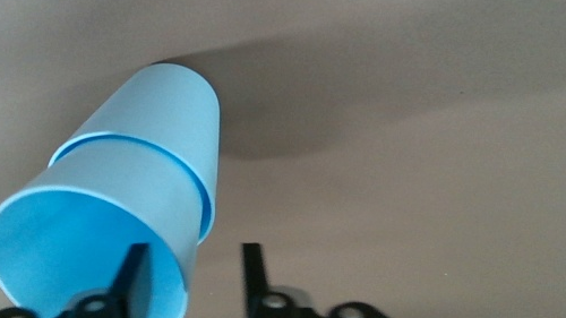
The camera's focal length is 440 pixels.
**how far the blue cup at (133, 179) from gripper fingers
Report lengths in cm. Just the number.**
4.4

